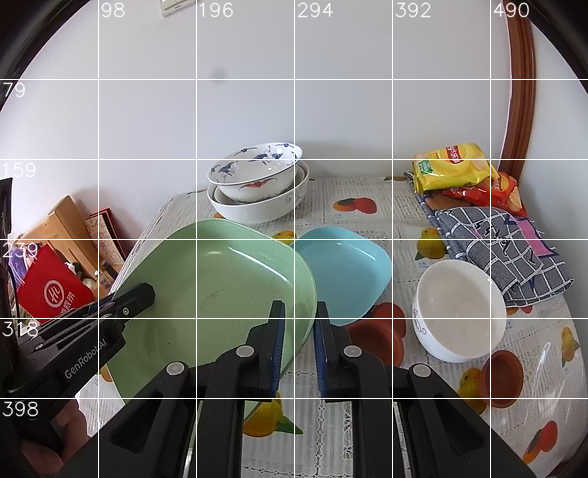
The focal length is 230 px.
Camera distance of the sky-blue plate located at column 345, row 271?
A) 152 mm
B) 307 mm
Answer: B
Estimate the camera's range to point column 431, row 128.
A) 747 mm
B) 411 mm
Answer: B
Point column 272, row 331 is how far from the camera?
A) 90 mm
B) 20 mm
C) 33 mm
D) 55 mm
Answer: A
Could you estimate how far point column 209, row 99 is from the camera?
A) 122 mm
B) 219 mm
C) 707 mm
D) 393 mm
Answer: D
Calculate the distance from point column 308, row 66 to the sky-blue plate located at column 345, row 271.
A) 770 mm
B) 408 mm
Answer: B
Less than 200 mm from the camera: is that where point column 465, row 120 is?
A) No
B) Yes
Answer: A
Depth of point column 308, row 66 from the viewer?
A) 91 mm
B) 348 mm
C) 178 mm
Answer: B
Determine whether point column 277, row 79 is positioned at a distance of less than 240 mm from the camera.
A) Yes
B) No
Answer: B
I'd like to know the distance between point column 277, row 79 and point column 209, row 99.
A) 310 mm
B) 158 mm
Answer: B
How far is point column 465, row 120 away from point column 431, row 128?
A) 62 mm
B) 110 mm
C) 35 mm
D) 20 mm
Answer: B
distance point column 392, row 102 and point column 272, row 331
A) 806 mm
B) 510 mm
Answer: B
